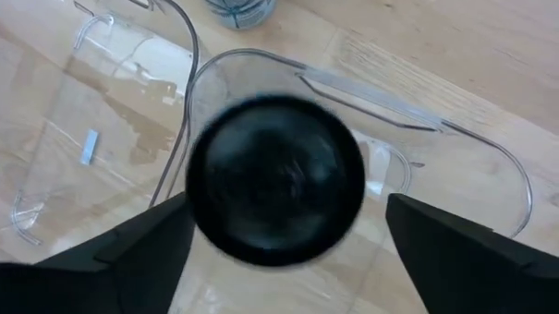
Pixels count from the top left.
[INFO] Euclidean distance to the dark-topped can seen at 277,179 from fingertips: 1.6 cm.
